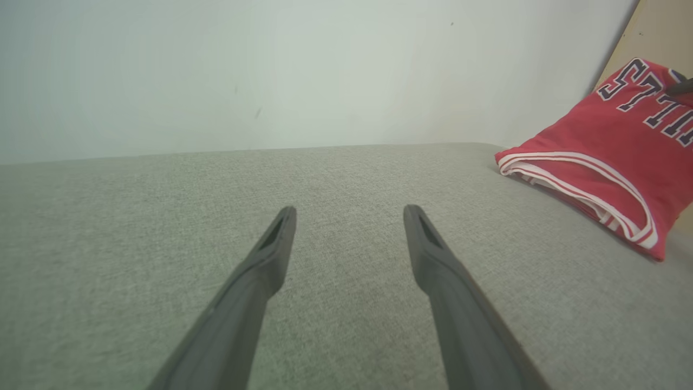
Quick one: depth of the point at 403,75? No need to be exact.

54 cm

Camera distance of the point at 458,371? No need to be exact.

6 cm

How do the point at 567,178 and the point at 206,126 compare, which is closer to the camera?

the point at 567,178

